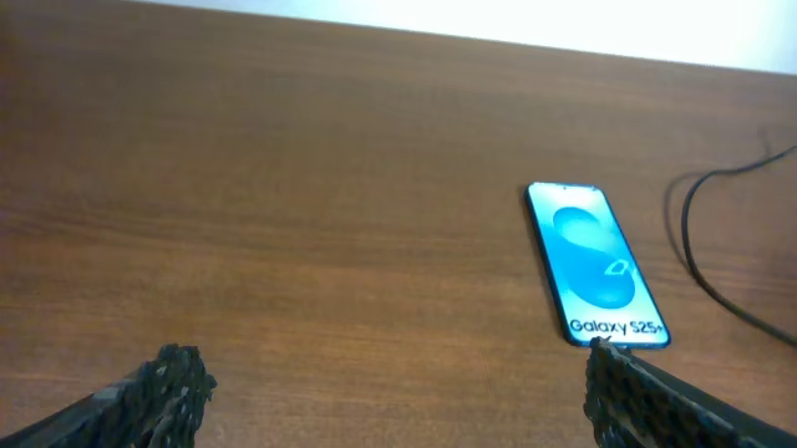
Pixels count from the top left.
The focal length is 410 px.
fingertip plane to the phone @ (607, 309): 16.6 cm
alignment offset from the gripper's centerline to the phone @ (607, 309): right: 15.2 cm and down: 11.3 cm
